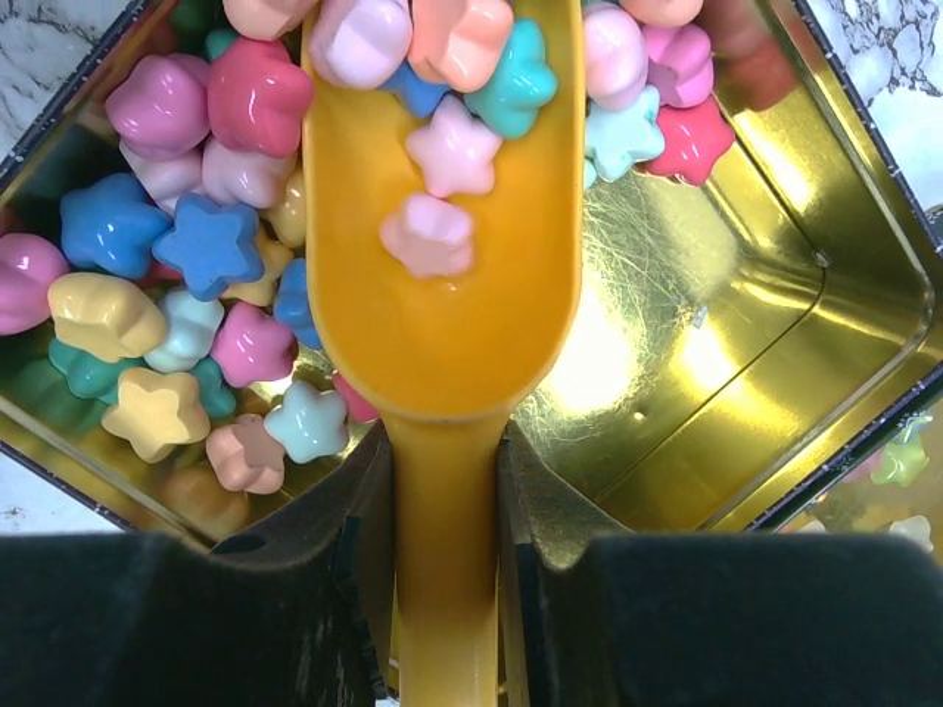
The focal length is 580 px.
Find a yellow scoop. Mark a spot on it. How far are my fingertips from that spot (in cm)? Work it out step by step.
Where the fingertips would meet: pixel (453, 433), depth: about 14.9 cm
Yellow scoop: pixel (444, 352), depth: about 13.6 cm
Ahead = object depth - fingertip depth = 13.6 - 14.9 = -1.3 cm
Right of the fingertips: about -0.2 cm
Down from the fingertips: about -2.1 cm
Total distance = sqrt(ahead^2 + right^2 + down^2) = sqrt((-1.3)^2 + (-0.2)^2 + (-2.1)^2) = 2.5 cm
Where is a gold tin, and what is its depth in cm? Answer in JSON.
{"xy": [758, 315], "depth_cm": 18.0}
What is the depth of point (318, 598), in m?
0.062
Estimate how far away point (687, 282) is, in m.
0.174
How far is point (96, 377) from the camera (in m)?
0.136
